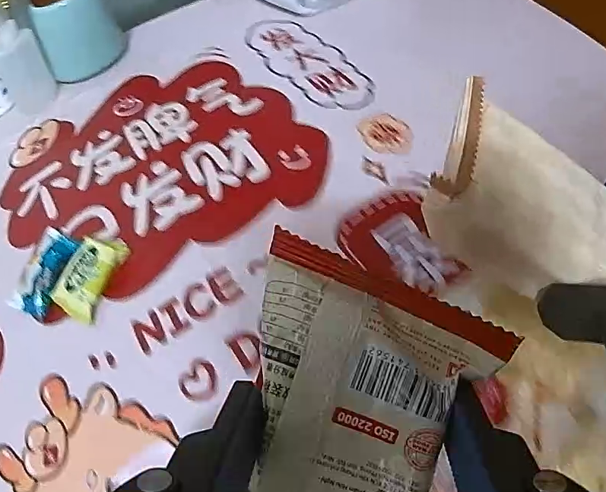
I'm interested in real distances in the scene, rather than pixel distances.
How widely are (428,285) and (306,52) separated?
334 millimetres

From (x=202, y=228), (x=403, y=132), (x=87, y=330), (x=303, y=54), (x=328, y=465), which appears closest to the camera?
(x=328, y=465)

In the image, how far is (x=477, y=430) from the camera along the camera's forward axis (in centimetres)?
8.8

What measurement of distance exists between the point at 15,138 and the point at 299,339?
556 mm

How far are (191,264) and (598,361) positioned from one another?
314 millimetres

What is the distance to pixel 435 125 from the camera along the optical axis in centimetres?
44.8

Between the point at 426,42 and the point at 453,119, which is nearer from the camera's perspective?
the point at 453,119

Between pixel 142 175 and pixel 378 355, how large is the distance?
1.263 ft

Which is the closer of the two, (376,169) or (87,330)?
(87,330)

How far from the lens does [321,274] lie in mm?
112

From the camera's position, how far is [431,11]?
57.9 centimetres

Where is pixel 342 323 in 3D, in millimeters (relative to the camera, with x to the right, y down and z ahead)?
(9, 18, 109)

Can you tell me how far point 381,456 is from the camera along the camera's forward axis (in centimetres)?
10.1

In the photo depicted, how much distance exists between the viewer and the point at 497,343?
4.24 inches

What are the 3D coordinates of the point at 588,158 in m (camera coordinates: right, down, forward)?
(0.294, -0.097, 0.417)

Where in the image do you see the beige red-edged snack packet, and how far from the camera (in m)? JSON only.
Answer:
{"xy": [364, 407], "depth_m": 0.104}

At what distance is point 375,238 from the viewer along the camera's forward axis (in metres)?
0.377

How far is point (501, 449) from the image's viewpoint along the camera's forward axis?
8.1 cm
